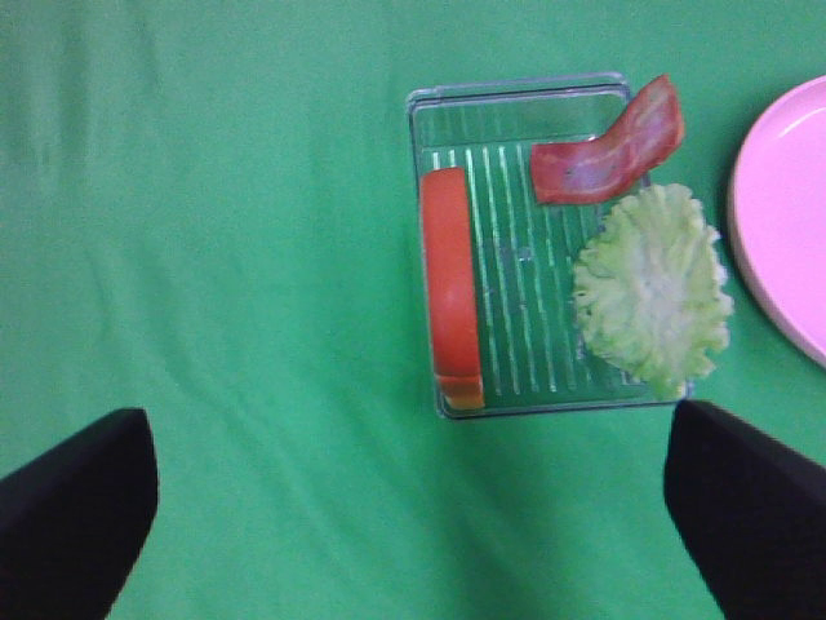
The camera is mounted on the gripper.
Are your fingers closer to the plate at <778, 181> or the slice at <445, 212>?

the slice

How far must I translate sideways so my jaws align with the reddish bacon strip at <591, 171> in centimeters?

right 12.1 cm

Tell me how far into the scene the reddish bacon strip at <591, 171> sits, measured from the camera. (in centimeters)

approx. 41.1 cm

